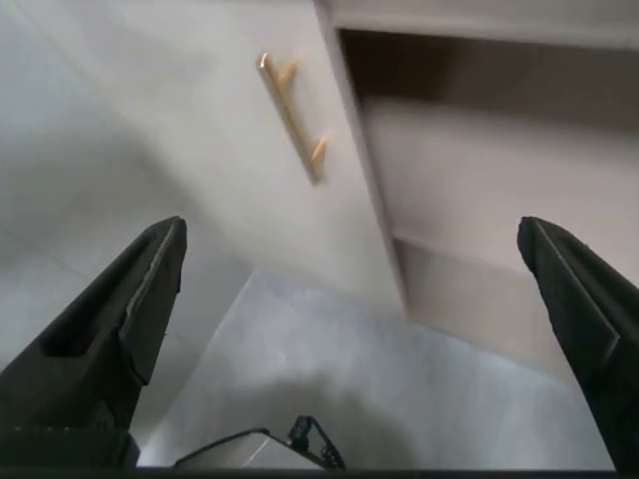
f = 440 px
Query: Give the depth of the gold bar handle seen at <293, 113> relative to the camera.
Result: Roughly 0.356 metres
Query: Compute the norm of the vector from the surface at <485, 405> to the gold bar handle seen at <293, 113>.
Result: Roughly 0.677 metres
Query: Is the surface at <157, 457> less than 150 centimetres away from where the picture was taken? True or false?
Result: True
